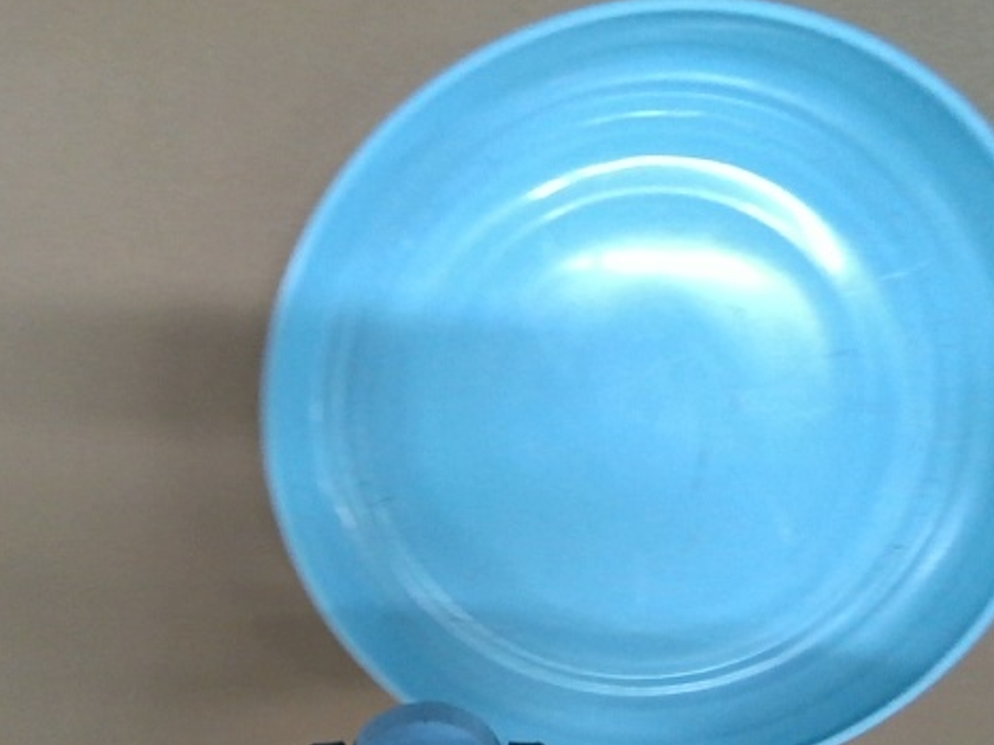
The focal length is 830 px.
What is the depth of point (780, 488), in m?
0.222
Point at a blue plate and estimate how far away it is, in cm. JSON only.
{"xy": [671, 401], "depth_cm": 21.9}
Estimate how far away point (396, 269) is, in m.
0.209
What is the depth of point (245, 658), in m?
0.249
